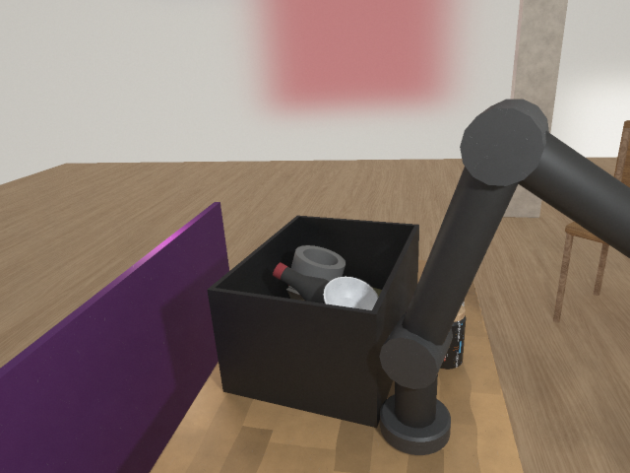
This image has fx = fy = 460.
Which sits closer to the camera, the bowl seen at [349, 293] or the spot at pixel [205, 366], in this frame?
The bowl seen at [349, 293] is the nearer one.

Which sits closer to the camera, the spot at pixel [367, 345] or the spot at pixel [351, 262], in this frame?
The spot at pixel [367, 345] is the nearer one.

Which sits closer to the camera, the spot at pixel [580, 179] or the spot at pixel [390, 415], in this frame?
The spot at pixel [580, 179] is the nearer one.

